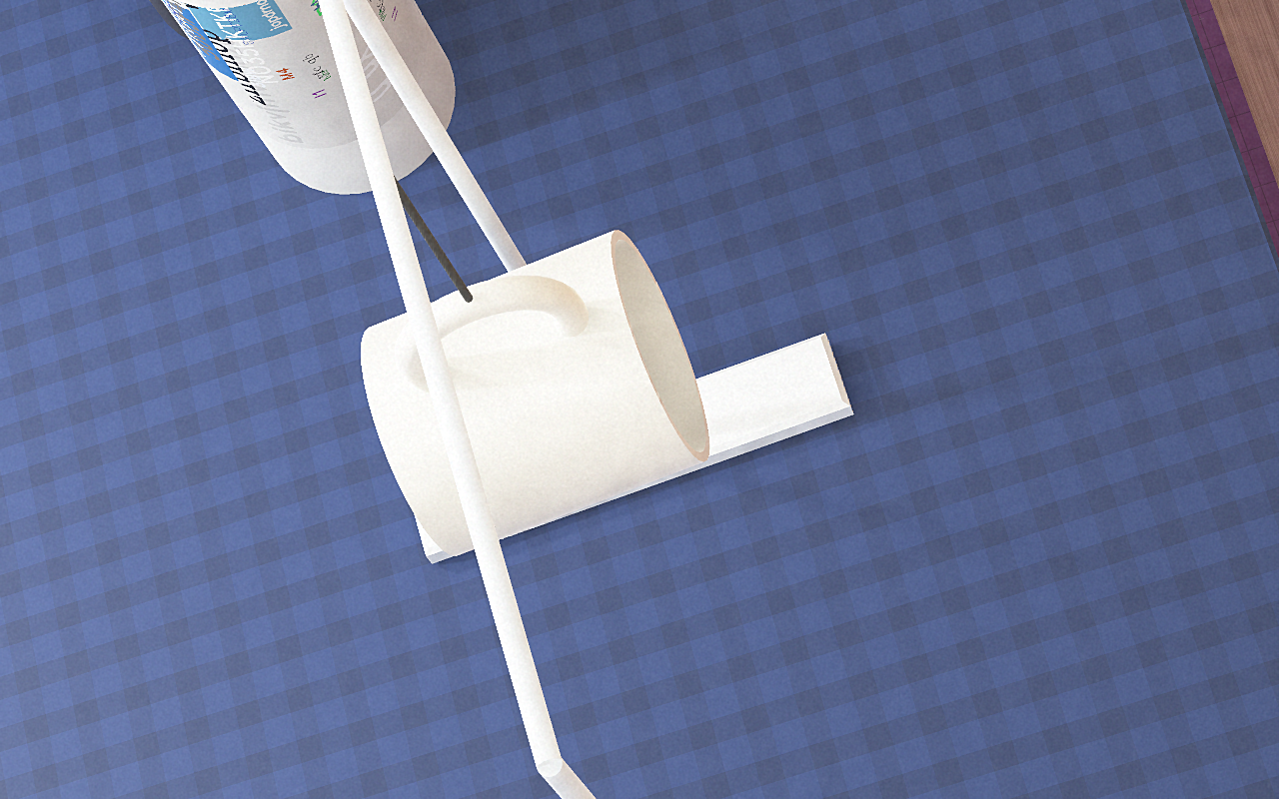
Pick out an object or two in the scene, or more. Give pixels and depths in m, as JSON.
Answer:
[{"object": "mug", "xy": [542, 392], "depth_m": 1.023}]

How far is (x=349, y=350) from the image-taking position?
133.0 centimetres

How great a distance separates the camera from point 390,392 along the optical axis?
1.034 meters

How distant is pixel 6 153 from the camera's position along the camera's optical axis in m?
1.394

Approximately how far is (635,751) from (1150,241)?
0.843 ft

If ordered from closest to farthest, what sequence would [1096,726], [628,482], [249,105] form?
[628,482] → [1096,726] → [249,105]

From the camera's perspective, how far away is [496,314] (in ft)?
3.270

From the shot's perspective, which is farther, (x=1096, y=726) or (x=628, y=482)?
(x=1096, y=726)

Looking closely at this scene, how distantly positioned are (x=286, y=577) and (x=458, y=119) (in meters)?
0.188

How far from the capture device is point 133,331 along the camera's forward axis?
4.437 feet

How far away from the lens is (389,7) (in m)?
1.280

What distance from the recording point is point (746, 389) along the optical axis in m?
1.276

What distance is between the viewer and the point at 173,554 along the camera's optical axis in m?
1.314

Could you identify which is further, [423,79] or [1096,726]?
[423,79]

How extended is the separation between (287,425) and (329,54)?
5.76 inches

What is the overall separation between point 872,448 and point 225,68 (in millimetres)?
265

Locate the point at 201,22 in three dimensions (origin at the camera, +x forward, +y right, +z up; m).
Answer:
(1.234, -0.150, 0.129)

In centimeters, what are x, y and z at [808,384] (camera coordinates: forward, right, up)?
(127.2, 6.0, 0.5)
